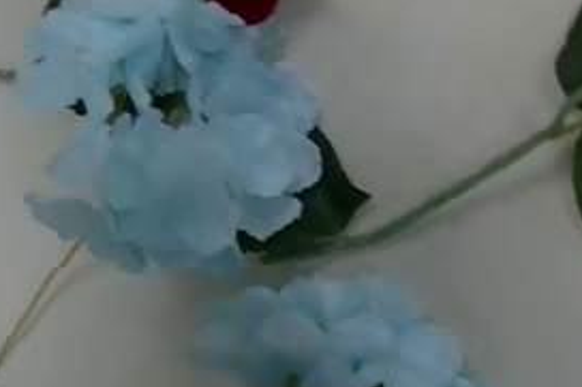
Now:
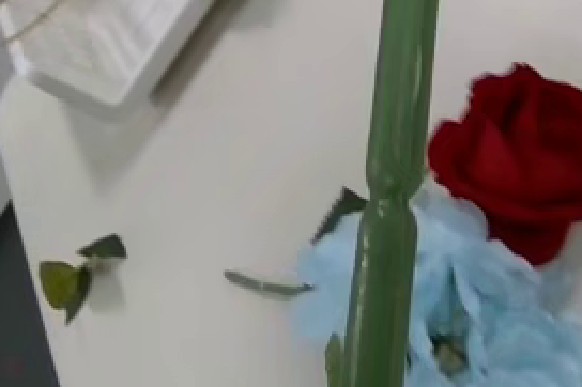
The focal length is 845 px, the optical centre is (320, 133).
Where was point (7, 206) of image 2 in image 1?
out of view
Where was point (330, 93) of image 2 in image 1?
out of view
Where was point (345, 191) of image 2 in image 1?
out of view
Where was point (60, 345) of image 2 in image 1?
out of view
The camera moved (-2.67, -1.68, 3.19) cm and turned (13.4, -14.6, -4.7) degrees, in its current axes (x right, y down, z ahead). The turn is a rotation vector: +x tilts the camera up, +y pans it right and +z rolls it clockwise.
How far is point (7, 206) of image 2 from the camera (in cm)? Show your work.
Match in image 1: out of view, so can't triangulate
Estimated depth ~ 272.0 cm
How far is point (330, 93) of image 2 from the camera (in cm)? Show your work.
Match in image 1: out of view, so can't triangulate
Estimated depth ~ 60.7 cm
